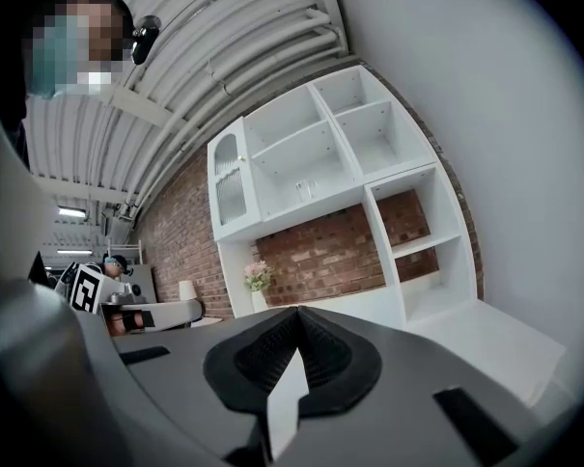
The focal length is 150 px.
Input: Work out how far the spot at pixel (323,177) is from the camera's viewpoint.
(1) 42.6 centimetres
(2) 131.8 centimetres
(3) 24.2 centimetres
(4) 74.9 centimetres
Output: 4
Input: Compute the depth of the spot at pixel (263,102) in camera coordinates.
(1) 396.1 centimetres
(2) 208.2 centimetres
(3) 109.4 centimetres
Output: 3
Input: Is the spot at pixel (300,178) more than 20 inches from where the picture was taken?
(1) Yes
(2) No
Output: 1
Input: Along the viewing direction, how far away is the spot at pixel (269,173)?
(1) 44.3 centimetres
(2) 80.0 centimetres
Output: 2
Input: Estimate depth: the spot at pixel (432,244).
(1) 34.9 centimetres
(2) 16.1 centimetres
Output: 1
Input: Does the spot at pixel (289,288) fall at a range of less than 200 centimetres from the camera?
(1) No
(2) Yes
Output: 2
